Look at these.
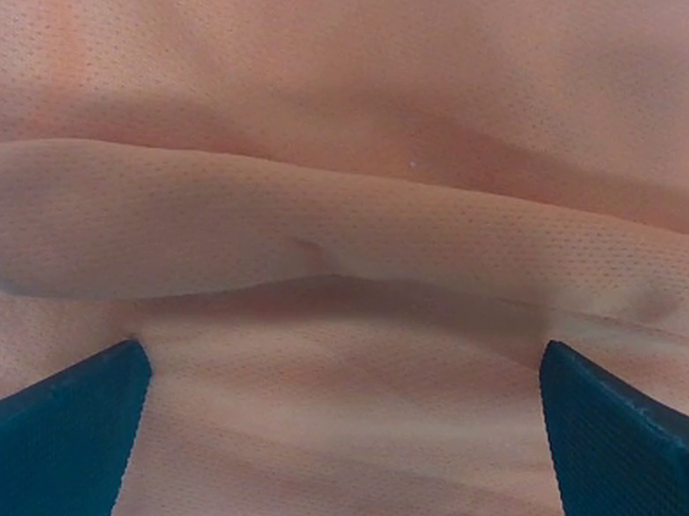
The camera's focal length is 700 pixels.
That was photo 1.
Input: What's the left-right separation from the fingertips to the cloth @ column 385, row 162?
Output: Right: 0.9 centimeters
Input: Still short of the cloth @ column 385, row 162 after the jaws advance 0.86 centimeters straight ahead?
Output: Yes
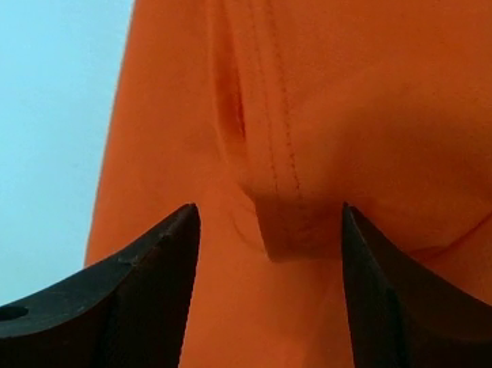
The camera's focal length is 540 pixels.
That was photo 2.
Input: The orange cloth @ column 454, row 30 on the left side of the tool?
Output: No
